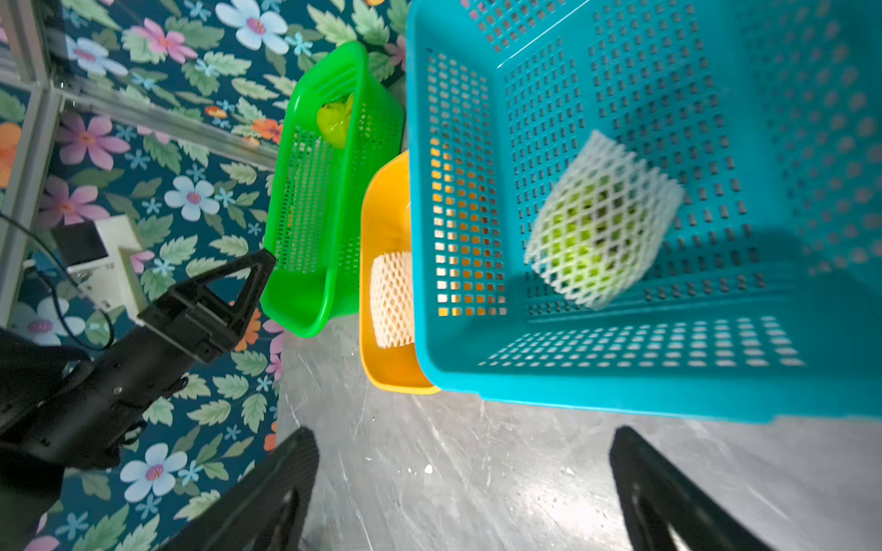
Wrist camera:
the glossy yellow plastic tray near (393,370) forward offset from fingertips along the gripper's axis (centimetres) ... 21.2
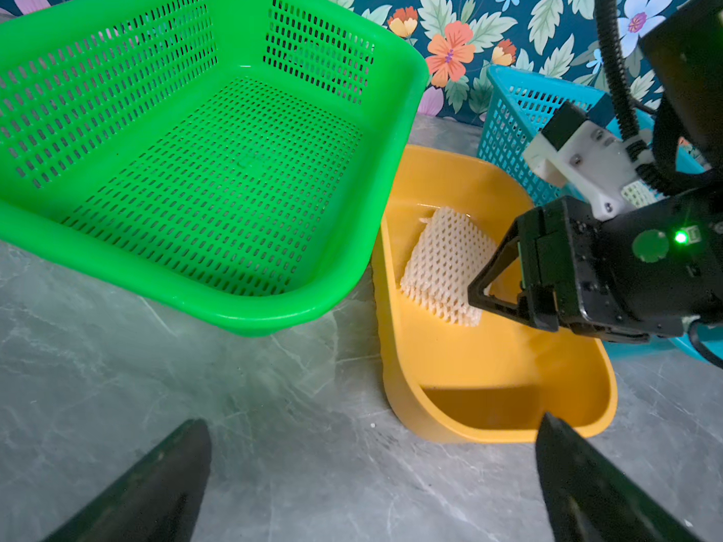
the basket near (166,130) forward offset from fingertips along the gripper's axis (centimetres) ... 29.1
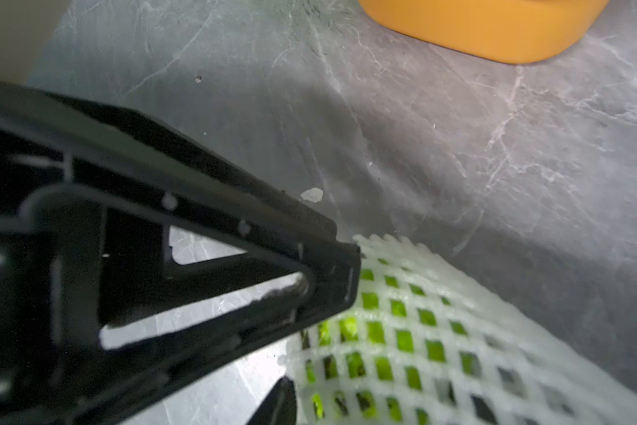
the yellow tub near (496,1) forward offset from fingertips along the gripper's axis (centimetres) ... 10.1
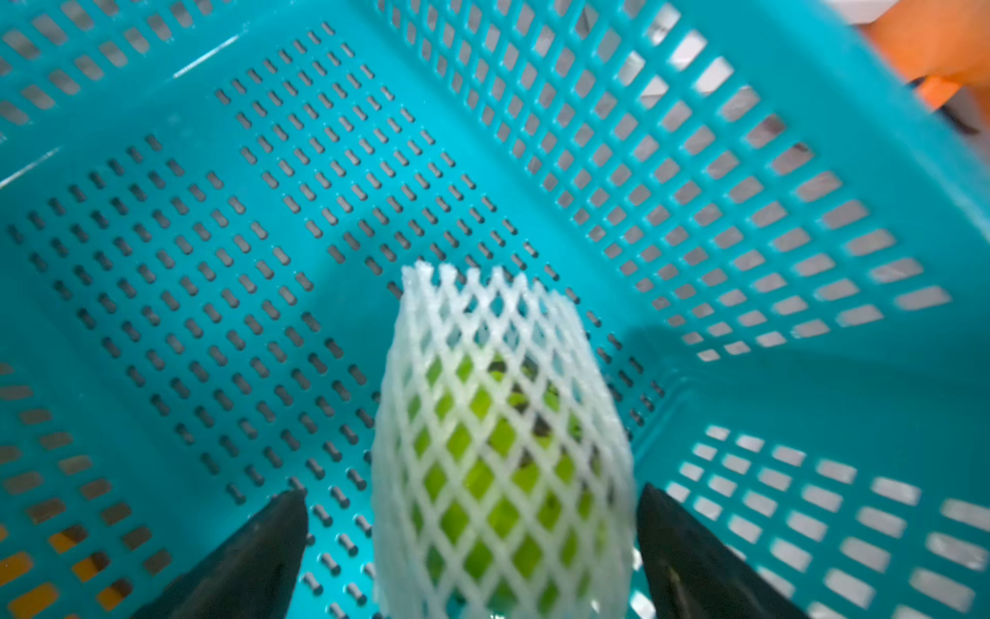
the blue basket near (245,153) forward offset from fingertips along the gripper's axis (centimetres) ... 12.4
